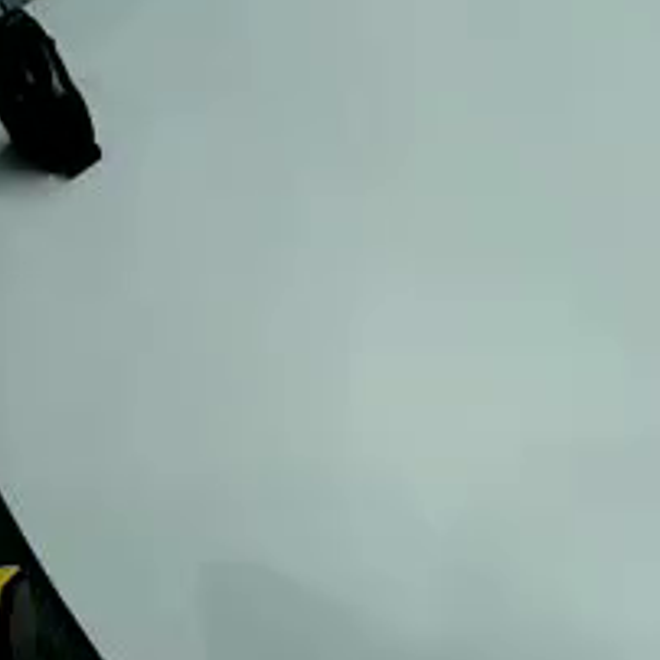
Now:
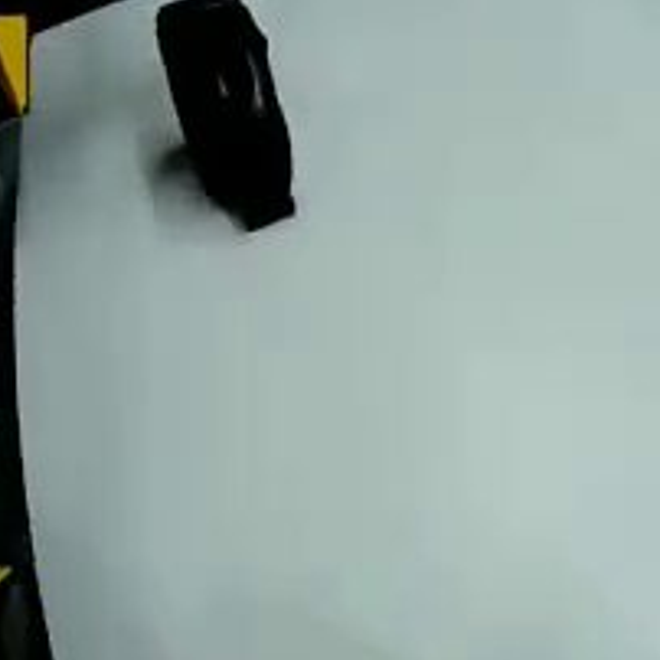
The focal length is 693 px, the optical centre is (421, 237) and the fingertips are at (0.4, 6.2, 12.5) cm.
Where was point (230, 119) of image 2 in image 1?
[38, 103]
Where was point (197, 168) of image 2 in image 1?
[20, 150]
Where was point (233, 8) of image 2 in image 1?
[25, 20]
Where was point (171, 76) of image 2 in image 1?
out of view
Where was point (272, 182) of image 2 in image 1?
[81, 138]
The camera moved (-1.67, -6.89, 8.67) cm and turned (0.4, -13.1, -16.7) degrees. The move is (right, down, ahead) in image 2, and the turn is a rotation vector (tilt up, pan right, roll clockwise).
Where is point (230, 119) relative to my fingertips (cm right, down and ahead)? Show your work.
In image 1: (38, 103)
Lens distortion: too large to triangulate
Depth ≈ 29.1 cm
Right of the camera ≈ -8.3 cm
Down from the camera ≈ -5.2 cm
Offset = (right, down, depth) − fingertips = (-8.3, -5.2, 29.1) − (0.4, 6.2, 12.5) = (-8.7, -11.4, 16.6) cm
Between the fingers? no
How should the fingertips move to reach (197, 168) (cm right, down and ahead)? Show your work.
In image 1: (20, 150)
Lens distortion: too large to triangulate
Depth ≈ 31.5 cm
Right of the camera ≈ -10.6 cm
Down from the camera ≈ -3.3 cm
Offset = (right, down, depth) − fingertips = (-10.6, -3.3, 31.5) − (0.4, 6.2, 12.5) = (-11.0, -9.5, 19.0) cm
Between the fingers? no
